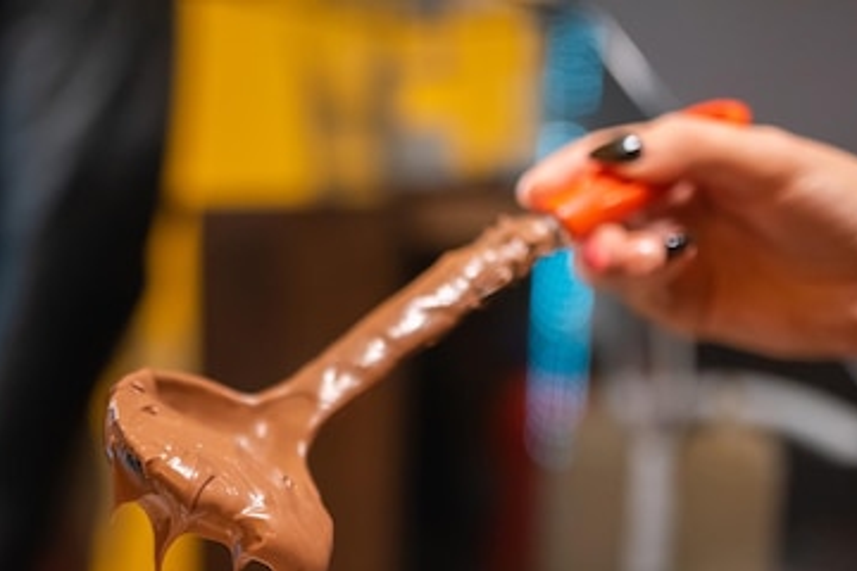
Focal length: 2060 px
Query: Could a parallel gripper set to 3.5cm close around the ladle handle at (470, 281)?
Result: yep
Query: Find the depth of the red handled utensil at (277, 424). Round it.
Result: about 50cm
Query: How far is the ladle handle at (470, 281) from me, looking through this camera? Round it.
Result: about 51cm
